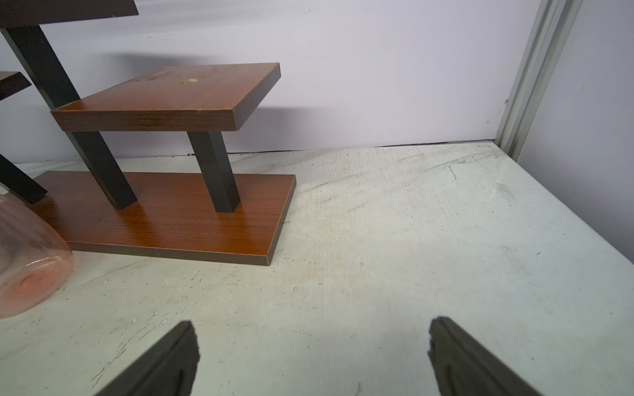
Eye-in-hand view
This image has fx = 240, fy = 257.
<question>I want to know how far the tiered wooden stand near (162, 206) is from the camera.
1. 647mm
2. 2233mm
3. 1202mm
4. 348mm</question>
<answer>4</answer>
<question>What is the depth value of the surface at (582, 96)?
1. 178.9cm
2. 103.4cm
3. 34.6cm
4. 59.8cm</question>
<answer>3</answer>
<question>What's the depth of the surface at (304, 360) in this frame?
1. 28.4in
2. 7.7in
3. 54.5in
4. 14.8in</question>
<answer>2</answer>
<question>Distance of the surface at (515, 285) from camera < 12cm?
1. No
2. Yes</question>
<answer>1</answer>
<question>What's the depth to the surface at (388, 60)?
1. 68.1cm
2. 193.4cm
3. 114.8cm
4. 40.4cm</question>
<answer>4</answer>
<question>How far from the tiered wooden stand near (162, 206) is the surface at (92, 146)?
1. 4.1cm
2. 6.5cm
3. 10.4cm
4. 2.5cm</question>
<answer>3</answer>
